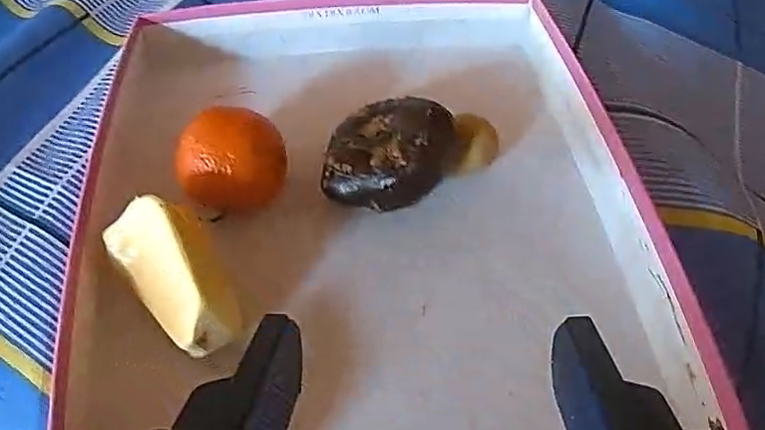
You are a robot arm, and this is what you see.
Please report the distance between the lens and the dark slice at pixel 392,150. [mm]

It's roughly 205 millimetres from the lens.

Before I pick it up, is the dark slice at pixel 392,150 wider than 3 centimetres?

Yes

